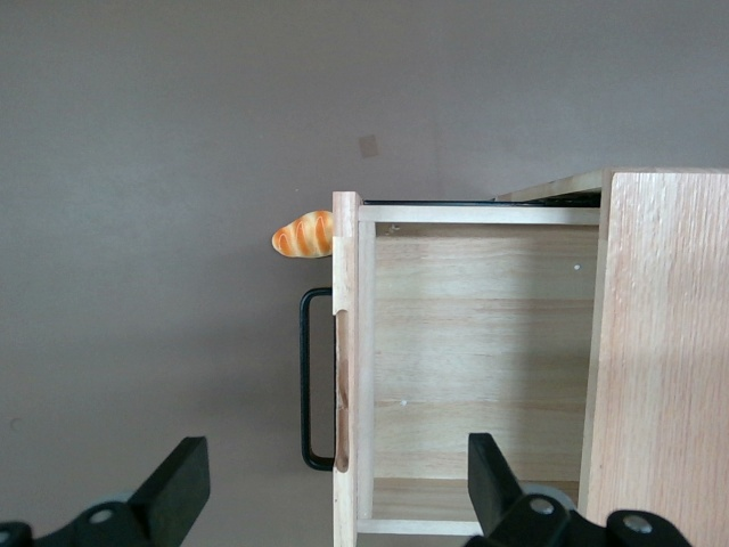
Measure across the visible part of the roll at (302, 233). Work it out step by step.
Real span ≈ 5.8 cm
Endpoints: (302, 215), (302, 258)
Span in the image = 258 - 215 = 43 px
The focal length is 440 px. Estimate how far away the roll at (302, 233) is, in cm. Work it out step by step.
Depth = focal length × real span / span in the image = 440 × 5.8 / 43 = 59.3 cm
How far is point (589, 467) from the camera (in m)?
0.32
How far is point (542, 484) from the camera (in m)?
0.45
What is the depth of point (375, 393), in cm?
44.3
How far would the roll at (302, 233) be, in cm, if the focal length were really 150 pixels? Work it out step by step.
Depth = focal length × real span / span in the image = 150 × 5.8 / 43 = 20.2 cm
